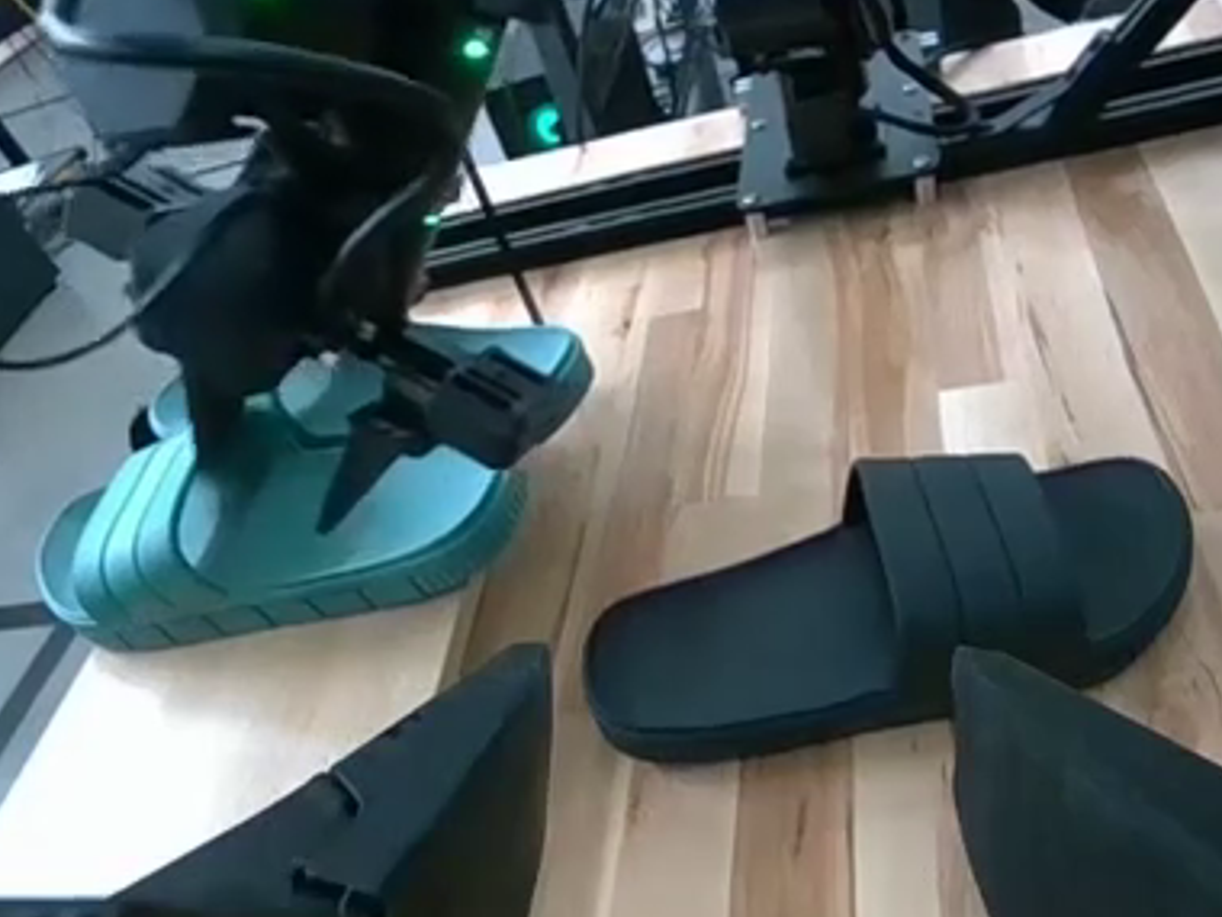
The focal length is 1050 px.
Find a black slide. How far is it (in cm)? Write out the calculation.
Pixel: (776, 654)
Opposite edges: (587, 654), (1191, 528)
Apparent size = √((1191 - 587)² + (654 - 528)²) = 617 px
True size ≈ 23.8 cm
Distance from the camera = focal length · true size / apparent size = 1050 · 23.8 / 617 = 40.5 cm
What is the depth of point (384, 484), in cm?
47.0
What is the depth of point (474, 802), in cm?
7.6
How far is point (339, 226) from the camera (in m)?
0.359
